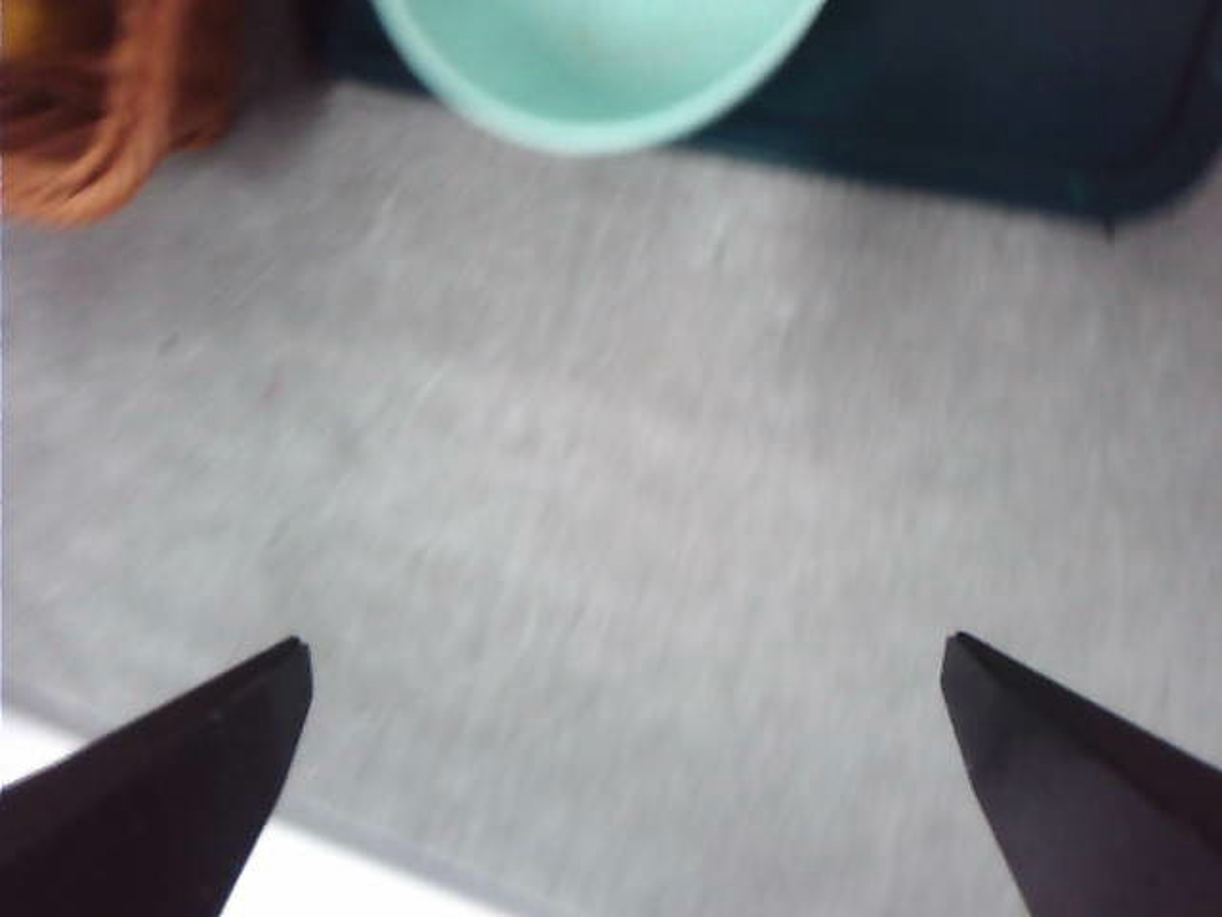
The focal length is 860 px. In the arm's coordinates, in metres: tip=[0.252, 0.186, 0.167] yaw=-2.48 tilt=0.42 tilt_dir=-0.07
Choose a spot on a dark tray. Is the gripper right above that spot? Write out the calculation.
Dark tray: at (1066, 106)
Spot straight below the gripper: (777, 511)
Offset right in the picture ≈ 0.072 m
Offset up in the picture ≈ 0.112 m
Picture right, in the arm's axes = (cos(yaw), sin(yaw)) = (cos(-2.48), sin(-2.48)) = (-0.789, -0.614)
Picture up, in the arm's axes = (-sin(yaw), cos(yaw)) = (0.614, -0.789)
Move = offset right × picture right + offset up × picture up = 0.072 × (-0.789, -0.614) + 0.112 × (0.614, -0.789) = (0.012, -0.133) m
New position = tip + move = (0.252, 0.186) + (0.012, -0.133) = (0.264, 0.053) m
Distance to move = √(0.012² + (-0.133)²) = 0.134 m
Lined up (within 0.02 m)? 0.134 ≥ 0.02, so no
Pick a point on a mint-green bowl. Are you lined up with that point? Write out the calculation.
Mint-green bowl: at (558, 75)
Spot straight below the gripper: (777, 511)
Offset right in the picture ≈ -0.059 m
Offset up in the picture ≈ 0.122 m
Picture right, in the arm's axes = (cos(yaw), sin(yaw)) = (cos(-2.48), sin(-2.48)) = (-0.789, -0.614)
Picture up, in the arm's axes = (-sin(yaw), cos(yaw)) = (0.614, -0.789)
Move = offset right × picture right + offset up × picture up = -0.059 × (-0.789, -0.614) + 0.122 × (0.614, -0.789) = (0.121, -0.060) m
New position = tip + move = (0.252, 0.186) + (0.121, -0.060) = (0.373, 0.126) m
Distance to move = √(0.121² + (-0.060)²) = 0.135 m
Lined up (within 0.02 m)? 0.135 ≥ 0.02, so no
